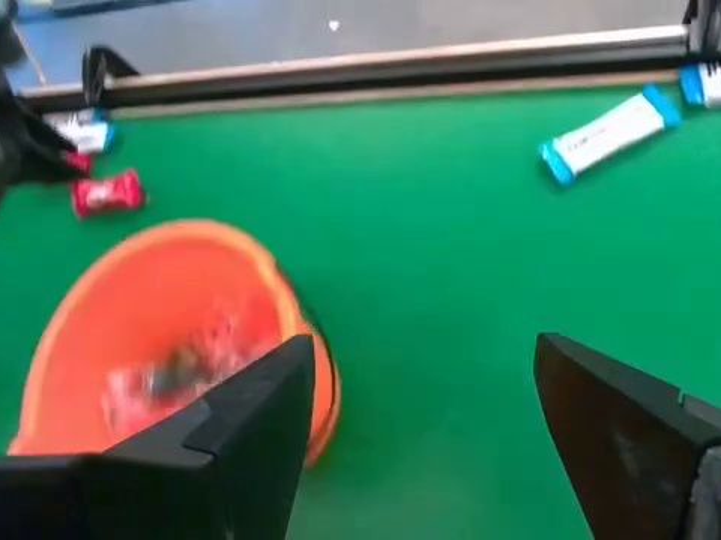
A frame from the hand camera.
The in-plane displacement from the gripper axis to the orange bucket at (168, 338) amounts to 16 centimeters left and 10 centimeters down.
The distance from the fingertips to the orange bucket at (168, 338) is 28 centimeters.
